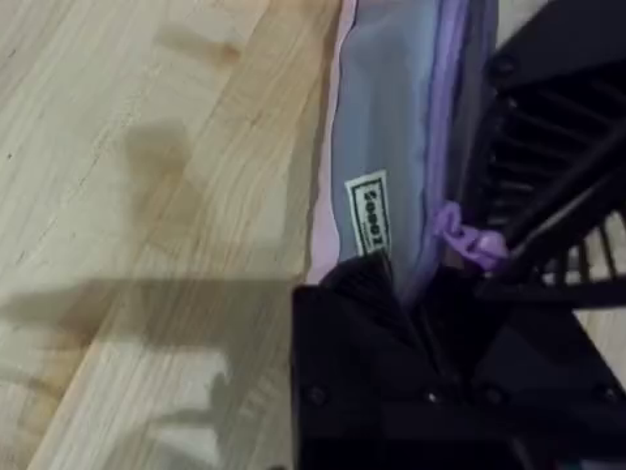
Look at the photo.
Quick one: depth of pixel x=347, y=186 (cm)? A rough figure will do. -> Approx. 22 cm
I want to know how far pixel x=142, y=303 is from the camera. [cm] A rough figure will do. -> Approx. 23 cm
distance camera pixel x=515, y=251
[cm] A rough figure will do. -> Approx. 15 cm
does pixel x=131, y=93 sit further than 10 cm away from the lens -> Yep
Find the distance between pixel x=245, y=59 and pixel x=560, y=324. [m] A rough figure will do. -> Approx. 0.21 m
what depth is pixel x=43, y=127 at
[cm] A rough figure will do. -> Approx. 23 cm
